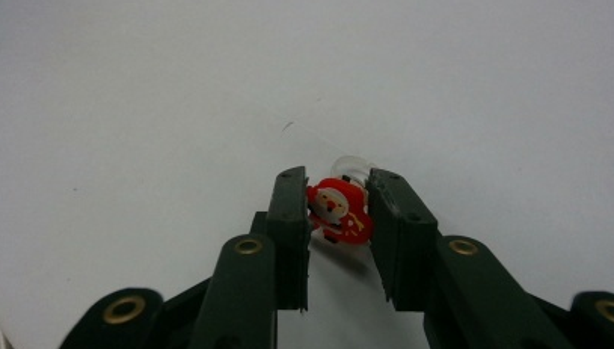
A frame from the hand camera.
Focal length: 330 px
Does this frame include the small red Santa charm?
yes

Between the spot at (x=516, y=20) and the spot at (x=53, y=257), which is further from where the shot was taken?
the spot at (x=516, y=20)

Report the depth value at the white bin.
I'd need a view that shows the white bin, and this one doesn't.

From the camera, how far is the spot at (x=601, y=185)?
11.6 centimeters

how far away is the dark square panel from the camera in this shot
I don't see any dark square panel in this image.

